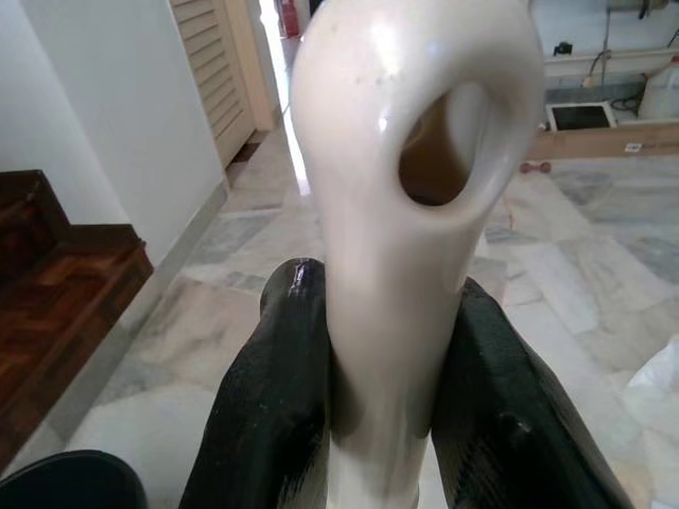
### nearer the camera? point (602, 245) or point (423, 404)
point (423, 404)

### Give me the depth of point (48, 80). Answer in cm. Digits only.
90.2

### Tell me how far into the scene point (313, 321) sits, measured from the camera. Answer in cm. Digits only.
6.6

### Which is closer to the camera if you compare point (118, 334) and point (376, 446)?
point (376, 446)

